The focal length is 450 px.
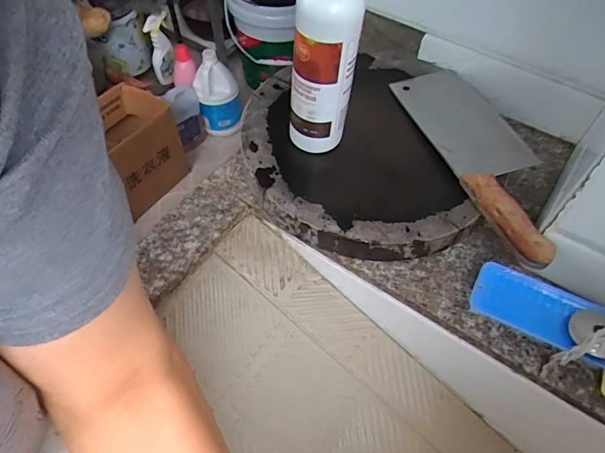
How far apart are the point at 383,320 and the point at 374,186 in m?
0.162

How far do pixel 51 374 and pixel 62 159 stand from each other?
4.38 inches

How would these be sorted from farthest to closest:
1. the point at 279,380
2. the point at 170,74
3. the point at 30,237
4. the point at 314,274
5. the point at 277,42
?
the point at 170,74, the point at 277,42, the point at 314,274, the point at 279,380, the point at 30,237

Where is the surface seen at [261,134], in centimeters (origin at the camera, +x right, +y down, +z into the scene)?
(-5.0, -11.3, 54.5)

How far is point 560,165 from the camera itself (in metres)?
0.582

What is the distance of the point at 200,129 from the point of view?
5.463ft

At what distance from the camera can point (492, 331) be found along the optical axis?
443mm

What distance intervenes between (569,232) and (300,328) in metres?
0.293

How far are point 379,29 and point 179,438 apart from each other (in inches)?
24.57

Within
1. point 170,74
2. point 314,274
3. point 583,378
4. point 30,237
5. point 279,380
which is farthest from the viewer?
point 170,74

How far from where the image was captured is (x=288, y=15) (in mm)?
1419

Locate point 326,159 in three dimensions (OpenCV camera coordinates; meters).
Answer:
(0.030, -0.082, 0.546)

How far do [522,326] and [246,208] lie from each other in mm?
317

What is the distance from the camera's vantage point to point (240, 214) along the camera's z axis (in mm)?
529

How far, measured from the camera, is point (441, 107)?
0.598m

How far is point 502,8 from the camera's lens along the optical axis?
80.8 centimetres

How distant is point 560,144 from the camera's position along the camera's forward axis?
61.0 centimetres

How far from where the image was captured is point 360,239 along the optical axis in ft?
1.514

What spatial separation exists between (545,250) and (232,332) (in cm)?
32.9

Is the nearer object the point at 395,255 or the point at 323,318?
the point at 395,255

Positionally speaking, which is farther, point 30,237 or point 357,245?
point 357,245

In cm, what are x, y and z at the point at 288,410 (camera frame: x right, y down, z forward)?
(-1.5, 19.8, 47.8)
